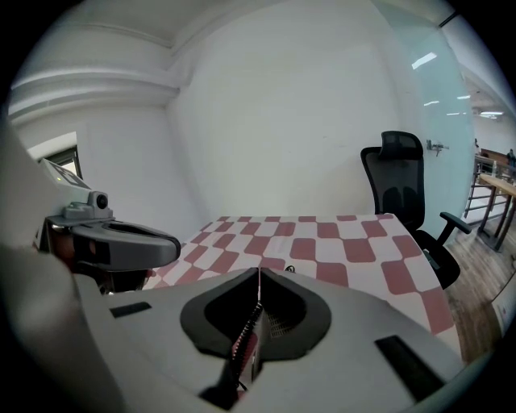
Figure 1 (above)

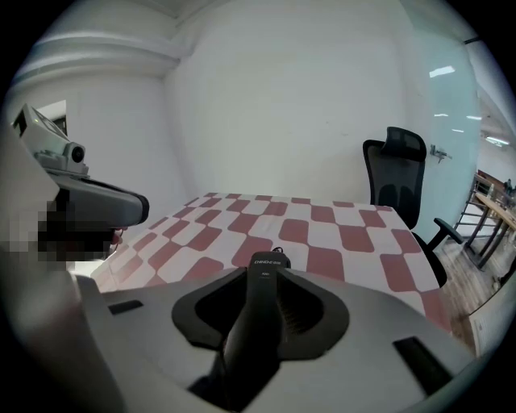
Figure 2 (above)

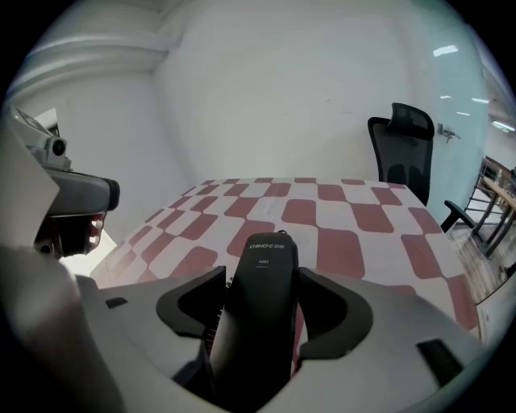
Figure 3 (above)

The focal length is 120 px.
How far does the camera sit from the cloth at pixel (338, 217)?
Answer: ~200 mm.
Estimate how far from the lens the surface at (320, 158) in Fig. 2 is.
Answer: ~791 mm.
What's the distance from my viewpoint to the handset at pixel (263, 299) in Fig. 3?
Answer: ~84 mm.
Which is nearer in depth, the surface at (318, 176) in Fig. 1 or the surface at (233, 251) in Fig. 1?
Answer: The surface at (233, 251) in Fig. 1.
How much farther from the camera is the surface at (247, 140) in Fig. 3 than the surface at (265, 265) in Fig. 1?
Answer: 596 mm.
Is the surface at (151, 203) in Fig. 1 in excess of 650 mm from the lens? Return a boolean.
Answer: True
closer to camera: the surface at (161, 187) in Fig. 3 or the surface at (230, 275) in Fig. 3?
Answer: The surface at (230, 275) in Fig. 3.
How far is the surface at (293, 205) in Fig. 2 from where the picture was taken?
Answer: ~380 mm.
